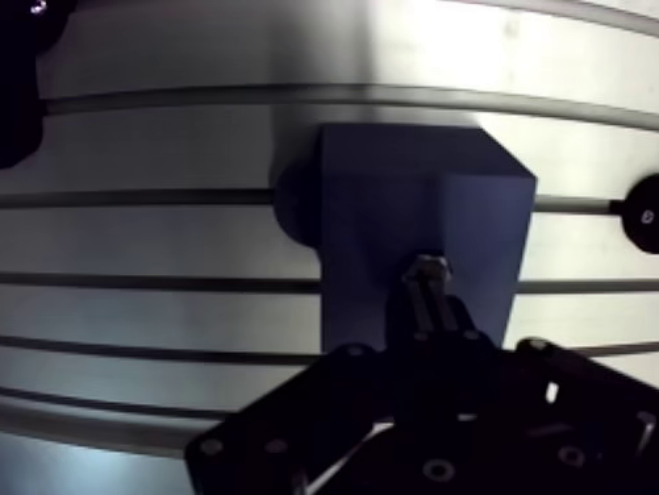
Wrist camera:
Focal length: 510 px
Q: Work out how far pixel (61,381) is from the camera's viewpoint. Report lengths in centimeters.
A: The camera is 29.9 cm from pixel (61,381).
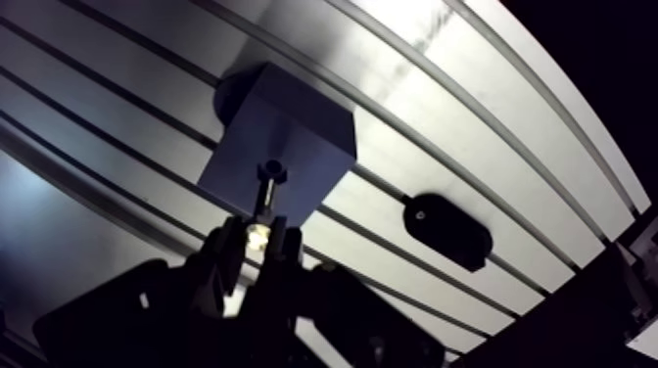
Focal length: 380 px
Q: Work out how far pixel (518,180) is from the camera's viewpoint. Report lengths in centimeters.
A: The camera is 30.5 cm from pixel (518,180).
